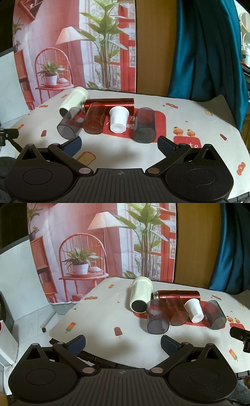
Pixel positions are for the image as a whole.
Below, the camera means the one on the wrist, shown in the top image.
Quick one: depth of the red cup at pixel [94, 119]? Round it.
33cm
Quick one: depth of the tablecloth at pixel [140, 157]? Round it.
28cm
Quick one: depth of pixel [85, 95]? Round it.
47cm
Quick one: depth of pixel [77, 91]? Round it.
45cm
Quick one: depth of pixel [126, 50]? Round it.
71cm
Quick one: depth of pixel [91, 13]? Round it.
57cm
